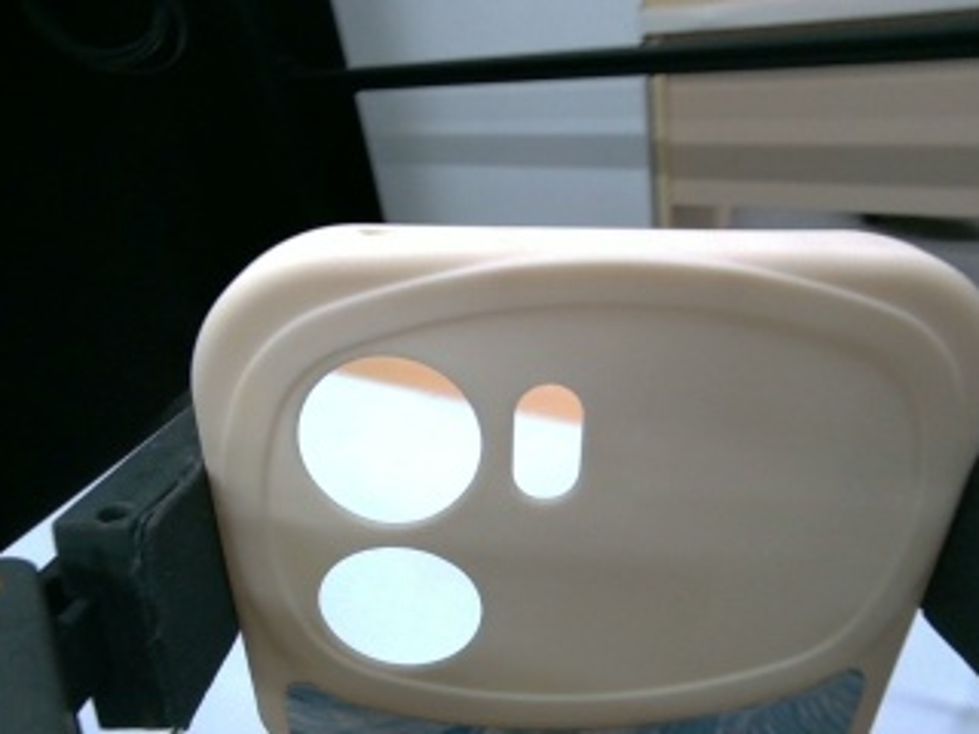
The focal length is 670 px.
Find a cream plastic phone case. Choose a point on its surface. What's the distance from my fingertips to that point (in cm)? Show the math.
Where the fingertips would meet: at (561, 404), depth ≈ 11.2 cm
Cream plastic phone case: at (775, 359), depth ≈ 6.5 cm
Ahead = object depth − fingertip depth = 6.5 − 11.2 = -4.7 cm
Right of the fingertips ≈ 1.7 cm
Down from the fingertips ≈ -0.7 cm
Distance = √(ahead² + right² + down²) = √((-4.7)² + 1.7² + (-0.7)²) = 5.0 cm
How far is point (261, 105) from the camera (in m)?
1.368
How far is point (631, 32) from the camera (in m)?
1.252
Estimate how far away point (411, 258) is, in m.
0.062
